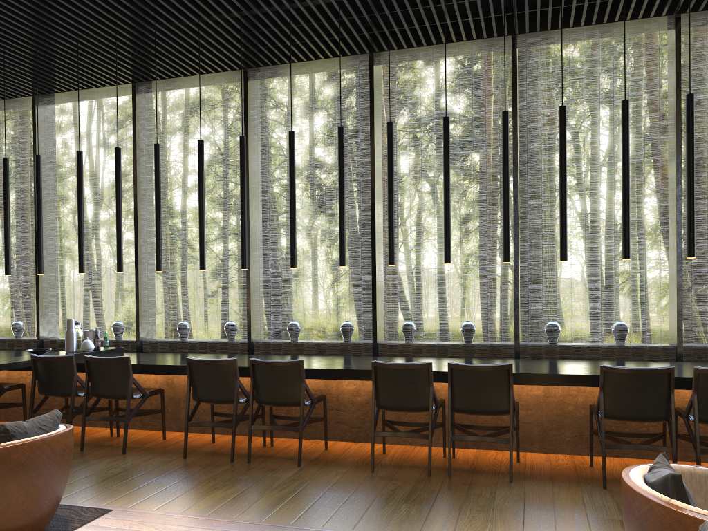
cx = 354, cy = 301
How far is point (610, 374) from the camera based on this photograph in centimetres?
417

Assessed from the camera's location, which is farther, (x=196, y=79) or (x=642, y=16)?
(x=196, y=79)

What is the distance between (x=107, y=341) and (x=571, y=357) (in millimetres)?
4929

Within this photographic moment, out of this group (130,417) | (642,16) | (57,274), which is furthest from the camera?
(57,274)

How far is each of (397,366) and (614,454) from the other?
6.37 feet

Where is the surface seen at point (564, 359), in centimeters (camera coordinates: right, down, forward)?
(212, 58, 617)

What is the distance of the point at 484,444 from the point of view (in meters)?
5.17

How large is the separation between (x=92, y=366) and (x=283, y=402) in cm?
179

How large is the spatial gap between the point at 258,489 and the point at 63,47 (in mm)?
5072

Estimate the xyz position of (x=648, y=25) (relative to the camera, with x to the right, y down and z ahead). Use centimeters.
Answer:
(284, -267, 591)

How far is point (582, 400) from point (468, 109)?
3.23 metres

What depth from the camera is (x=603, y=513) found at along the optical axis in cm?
366

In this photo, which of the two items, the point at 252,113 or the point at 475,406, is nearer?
the point at 475,406

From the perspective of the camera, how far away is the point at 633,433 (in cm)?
448

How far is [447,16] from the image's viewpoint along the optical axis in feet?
18.9

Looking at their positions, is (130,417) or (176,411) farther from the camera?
(176,411)

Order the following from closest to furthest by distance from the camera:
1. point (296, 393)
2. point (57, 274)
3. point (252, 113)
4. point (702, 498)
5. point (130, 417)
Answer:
point (702, 498) < point (296, 393) < point (130, 417) < point (252, 113) < point (57, 274)

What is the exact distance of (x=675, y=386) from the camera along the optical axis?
445cm

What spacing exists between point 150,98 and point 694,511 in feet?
24.8

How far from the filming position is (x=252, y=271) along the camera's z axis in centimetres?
711

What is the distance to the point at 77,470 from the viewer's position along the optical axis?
4.71 meters

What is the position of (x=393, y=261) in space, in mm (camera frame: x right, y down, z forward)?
(344, -353, 5388)

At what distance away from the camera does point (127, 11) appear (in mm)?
5577
